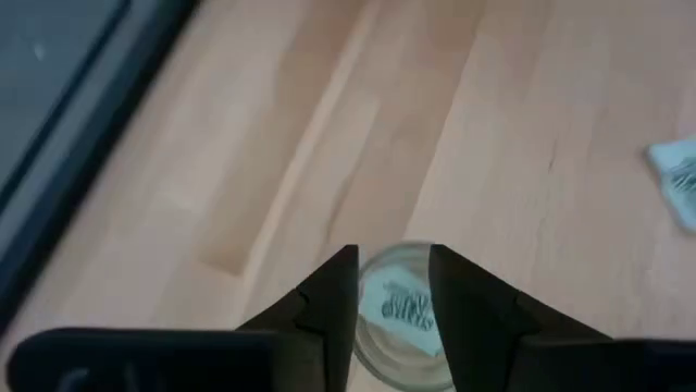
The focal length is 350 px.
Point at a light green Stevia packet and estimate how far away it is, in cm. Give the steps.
Pixel: (395, 303)
Edge pixels: (393, 334), (422, 281)
Size in the image = sqrt((422 - 393)^2 + (334 - 281)^2) = 60 px
Actual size ≈ 3.0 cm
Depth = focal length * actual size / size in the image = 350 * 3.0 / 60 = 17.5 cm
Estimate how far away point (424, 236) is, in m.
0.226
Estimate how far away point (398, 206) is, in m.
0.234
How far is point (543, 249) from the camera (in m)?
0.215
